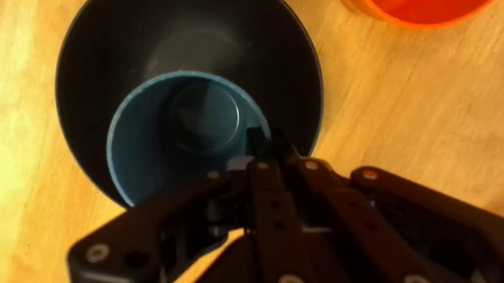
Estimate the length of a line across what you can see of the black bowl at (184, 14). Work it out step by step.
Physical size ≈ 16.5 cm
Edge pixels: (58, 106), (308, 35)
Apparent size = sqrt((308 - 58)^2 + (106 - 35)^2) = 260 px
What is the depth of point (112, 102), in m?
0.27
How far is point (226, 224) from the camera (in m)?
0.12
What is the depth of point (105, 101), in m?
0.26
